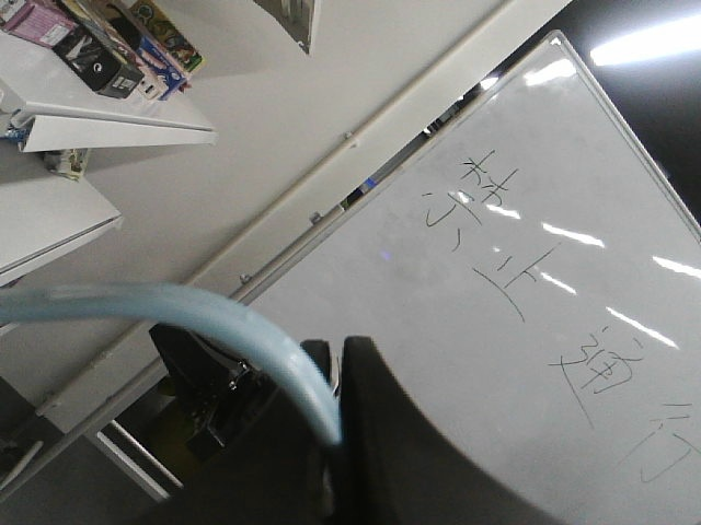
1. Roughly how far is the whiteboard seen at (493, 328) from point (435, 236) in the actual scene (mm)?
224 mm
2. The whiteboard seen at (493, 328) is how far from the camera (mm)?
I'd say 1102 mm.
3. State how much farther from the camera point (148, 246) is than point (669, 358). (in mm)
It's 207 mm deeper.
